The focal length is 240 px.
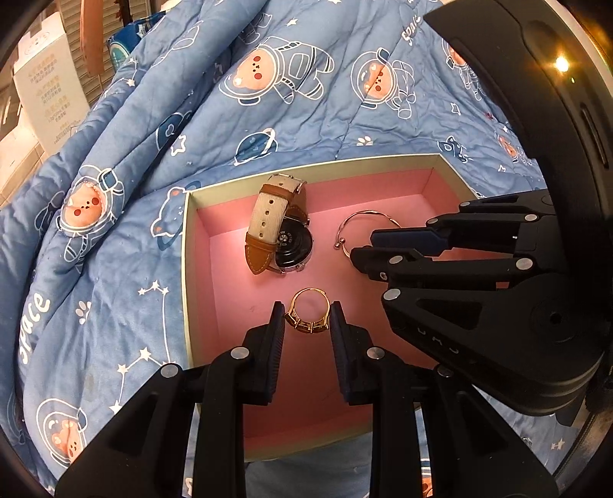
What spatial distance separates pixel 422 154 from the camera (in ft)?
0.53

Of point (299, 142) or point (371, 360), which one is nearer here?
point (371, 360)

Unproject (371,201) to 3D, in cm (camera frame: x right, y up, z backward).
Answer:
(5.6, 3.9, -19.3)

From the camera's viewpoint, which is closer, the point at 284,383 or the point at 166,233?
the point at 284,383

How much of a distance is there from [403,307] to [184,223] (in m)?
0.11

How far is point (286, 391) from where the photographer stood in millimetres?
117

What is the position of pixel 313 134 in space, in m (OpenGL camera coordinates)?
(0.008, 0.121, -0.232)

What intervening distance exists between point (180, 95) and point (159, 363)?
217mm

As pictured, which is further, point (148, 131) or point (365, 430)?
point (148, 131)

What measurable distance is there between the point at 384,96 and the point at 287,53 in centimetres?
12.8

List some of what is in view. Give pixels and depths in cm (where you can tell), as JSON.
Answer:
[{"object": "box", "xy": [186, 245], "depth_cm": 11.3}, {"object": "ring", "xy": [307, 311]}]

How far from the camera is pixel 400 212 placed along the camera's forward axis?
18.9 cm

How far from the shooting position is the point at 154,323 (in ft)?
0.41

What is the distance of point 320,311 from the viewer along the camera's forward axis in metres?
0.14

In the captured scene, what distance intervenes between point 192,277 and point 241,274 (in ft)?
0.15

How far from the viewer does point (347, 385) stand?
0.07 meters

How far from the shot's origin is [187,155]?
0.19 m

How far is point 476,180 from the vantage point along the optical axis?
0.22 m
